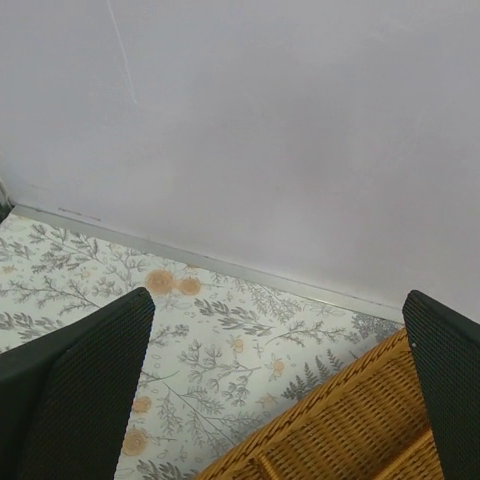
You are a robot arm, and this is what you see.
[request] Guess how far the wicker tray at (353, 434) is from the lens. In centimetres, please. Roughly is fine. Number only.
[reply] 50
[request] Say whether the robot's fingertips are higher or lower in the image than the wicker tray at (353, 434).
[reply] higher
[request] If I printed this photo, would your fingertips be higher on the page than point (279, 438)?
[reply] yes
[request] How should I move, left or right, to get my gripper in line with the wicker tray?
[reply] right
